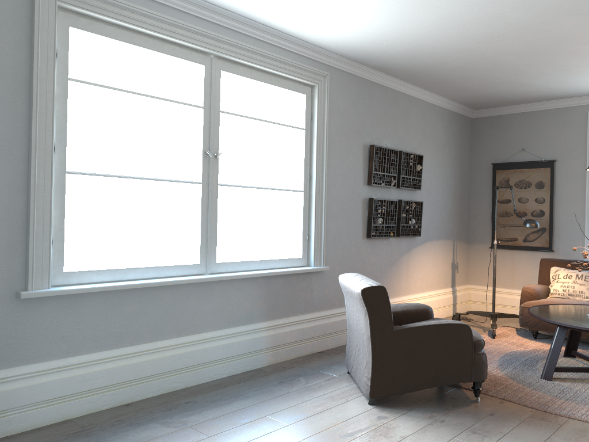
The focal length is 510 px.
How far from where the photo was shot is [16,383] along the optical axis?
2.81 meters

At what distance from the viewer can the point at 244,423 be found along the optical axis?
3.00 metres

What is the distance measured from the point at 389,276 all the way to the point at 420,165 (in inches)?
54.0

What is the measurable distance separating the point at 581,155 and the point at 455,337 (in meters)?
3.94

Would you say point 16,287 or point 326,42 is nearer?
point 16,287

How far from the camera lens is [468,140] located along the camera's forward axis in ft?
22.9

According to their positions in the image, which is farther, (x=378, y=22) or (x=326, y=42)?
(x=326, y=42)

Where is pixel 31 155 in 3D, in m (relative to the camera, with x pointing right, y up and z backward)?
(-1.46, 0.34, -2.83)

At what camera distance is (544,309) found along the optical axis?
14.3ft

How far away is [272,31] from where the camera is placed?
4137 mm

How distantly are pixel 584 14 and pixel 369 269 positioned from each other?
9.49ft

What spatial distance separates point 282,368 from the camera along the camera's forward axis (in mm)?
4116

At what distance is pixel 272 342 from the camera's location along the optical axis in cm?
423

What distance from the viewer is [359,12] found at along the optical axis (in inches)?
148

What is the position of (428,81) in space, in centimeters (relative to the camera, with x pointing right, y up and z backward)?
(146, 148, -556)

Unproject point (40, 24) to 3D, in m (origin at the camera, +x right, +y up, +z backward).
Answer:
(-1.43, 1.09, -2.87)

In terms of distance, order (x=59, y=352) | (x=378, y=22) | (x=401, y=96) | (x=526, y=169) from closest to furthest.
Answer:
(x=59, y=352), (x=378, y=22), (x=401, y=96), (x=526, y=169)

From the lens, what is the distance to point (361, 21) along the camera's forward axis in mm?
3923

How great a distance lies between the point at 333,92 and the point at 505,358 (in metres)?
2.85

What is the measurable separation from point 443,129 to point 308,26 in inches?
118

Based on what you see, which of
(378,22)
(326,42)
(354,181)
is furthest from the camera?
(354,181)

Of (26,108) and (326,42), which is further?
(326,42)

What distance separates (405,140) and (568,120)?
2143 millimetres
